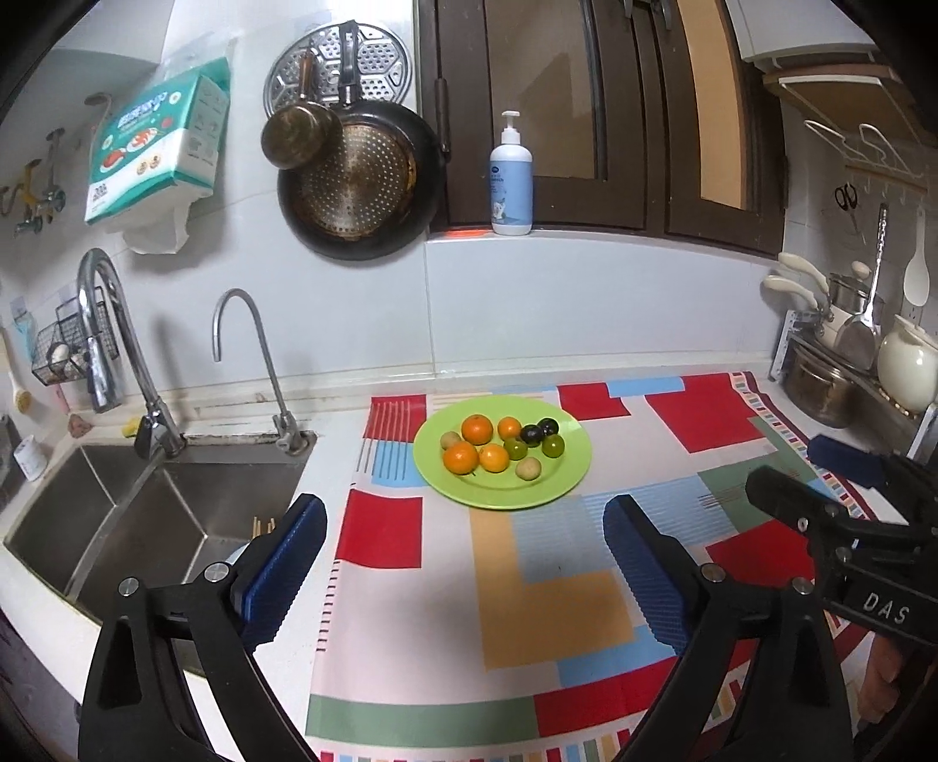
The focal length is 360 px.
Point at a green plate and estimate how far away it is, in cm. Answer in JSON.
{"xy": [480, 487], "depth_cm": 38.2}
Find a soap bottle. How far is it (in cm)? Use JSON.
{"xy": [509, 162], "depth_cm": 40.0}
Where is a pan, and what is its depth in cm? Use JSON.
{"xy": [366, 197], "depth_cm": 37.4}
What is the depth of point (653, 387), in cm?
54.6
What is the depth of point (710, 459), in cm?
39.8
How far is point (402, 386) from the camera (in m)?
0.54
